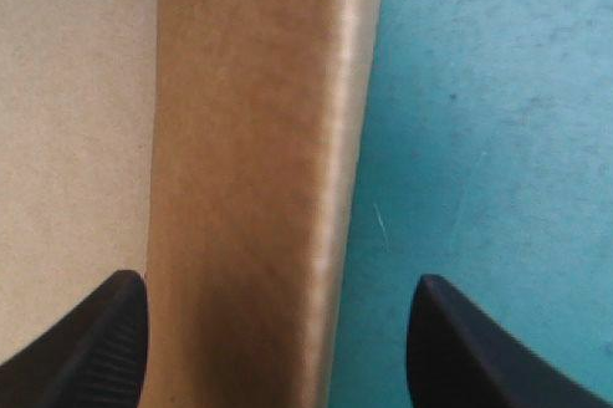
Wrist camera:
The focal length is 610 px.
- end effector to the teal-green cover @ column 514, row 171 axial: 2.4 inches
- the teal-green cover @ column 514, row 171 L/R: Right
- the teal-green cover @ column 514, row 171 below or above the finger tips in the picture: Above
